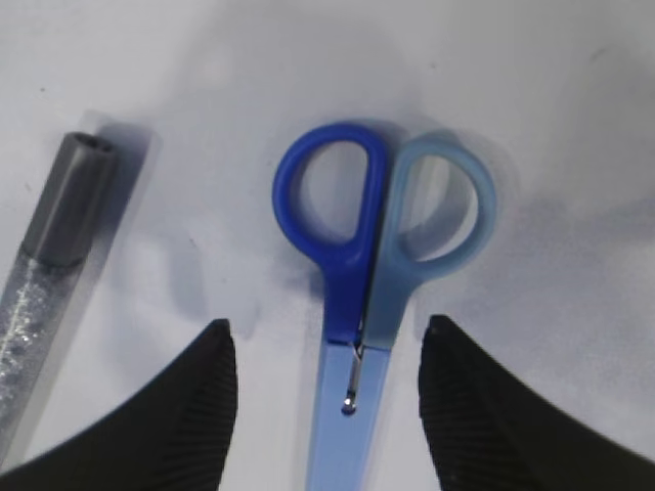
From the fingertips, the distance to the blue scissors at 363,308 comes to 0.013 m.
